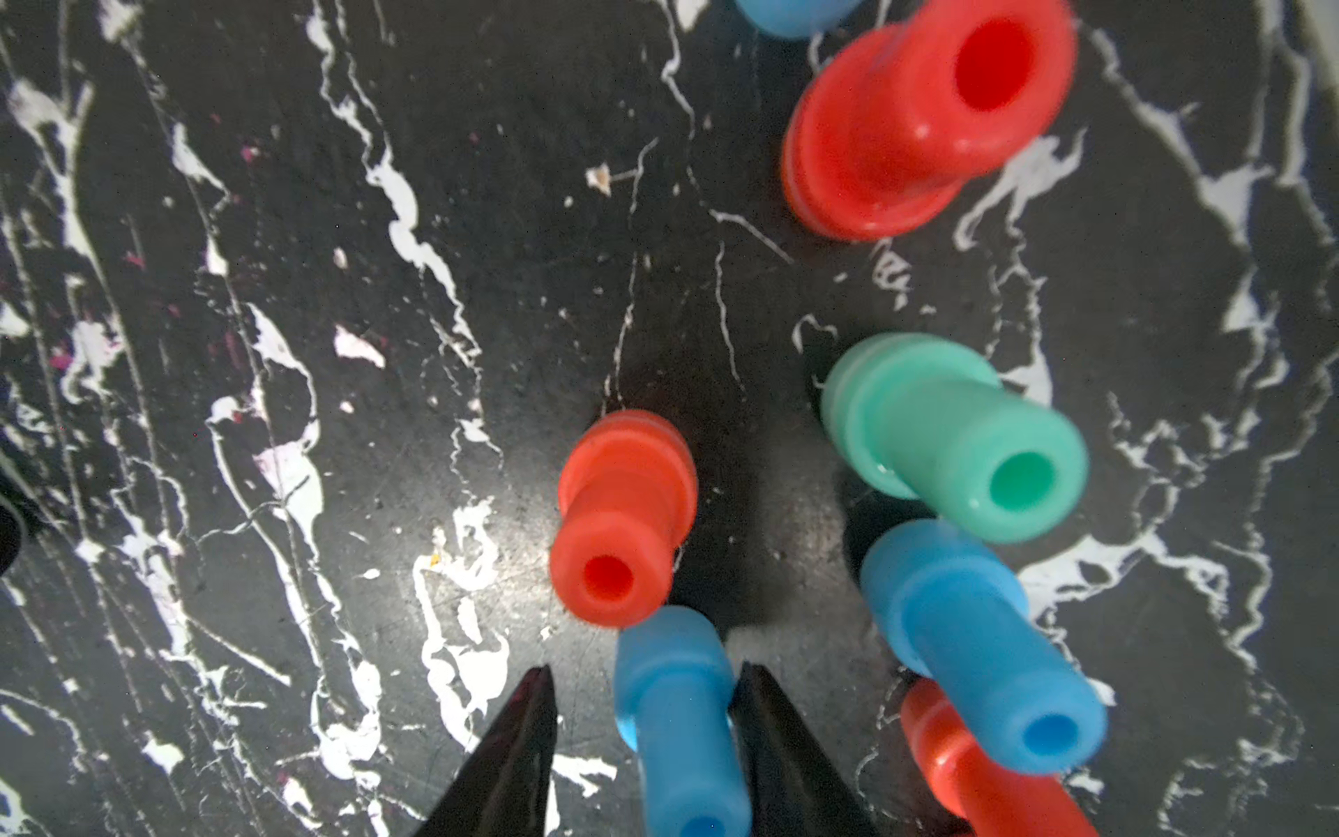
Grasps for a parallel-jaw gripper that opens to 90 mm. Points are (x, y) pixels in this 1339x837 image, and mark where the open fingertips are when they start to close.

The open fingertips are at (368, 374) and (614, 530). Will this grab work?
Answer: No

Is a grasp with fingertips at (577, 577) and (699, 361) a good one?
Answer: Yes

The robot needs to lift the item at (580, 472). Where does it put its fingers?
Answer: [[512, 444], [752, 510]]

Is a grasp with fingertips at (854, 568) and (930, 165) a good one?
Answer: No

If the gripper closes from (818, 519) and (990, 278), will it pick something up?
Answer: Yes

